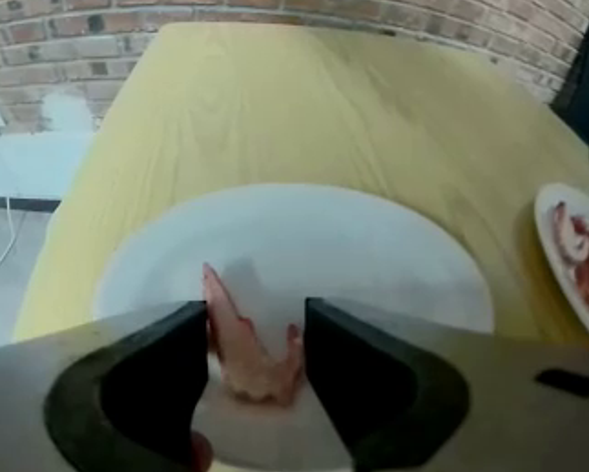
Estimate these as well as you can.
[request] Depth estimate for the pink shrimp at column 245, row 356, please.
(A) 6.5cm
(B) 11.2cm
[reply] (B)
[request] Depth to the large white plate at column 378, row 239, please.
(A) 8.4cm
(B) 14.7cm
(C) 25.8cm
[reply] (B)
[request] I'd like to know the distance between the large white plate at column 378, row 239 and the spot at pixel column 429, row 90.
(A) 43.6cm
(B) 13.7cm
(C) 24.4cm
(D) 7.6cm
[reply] (C)
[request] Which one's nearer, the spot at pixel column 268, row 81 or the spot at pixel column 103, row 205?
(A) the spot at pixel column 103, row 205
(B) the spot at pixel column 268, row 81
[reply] (A)
